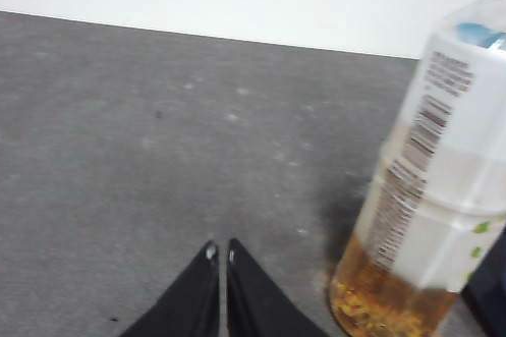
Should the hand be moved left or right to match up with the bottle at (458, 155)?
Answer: Right, that's it.
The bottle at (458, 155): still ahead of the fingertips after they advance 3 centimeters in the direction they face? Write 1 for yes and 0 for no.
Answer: 1
